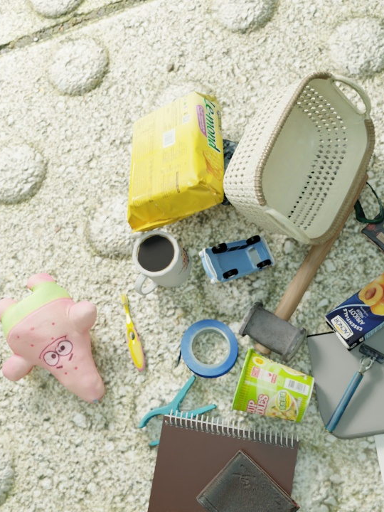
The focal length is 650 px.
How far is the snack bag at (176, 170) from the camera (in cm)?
105.4
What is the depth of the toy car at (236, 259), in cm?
102.0
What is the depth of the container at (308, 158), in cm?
99.2
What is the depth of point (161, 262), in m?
1.020
